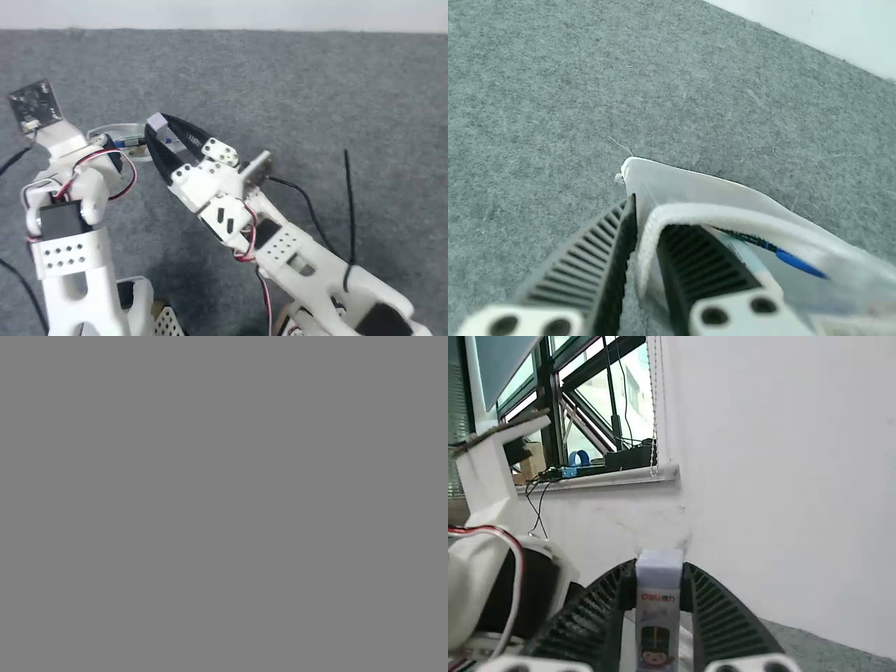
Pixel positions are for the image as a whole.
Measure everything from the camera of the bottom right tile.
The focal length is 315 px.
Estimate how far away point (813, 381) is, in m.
0.41
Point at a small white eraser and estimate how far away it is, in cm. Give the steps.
Location: (659, 617)
Edges: (635, 609), (679, 610)
Size in pixels = sqrt((679 - 635)**2 + (610 - 609)**2) = 44 px
Actual size ~ 1.7 cm
Distance from the camera = focal length * actual size / size in pixels = 315 * 1.7 / 44 = 12.2 cm
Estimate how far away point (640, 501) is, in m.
0.74
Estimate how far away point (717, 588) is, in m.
0.11
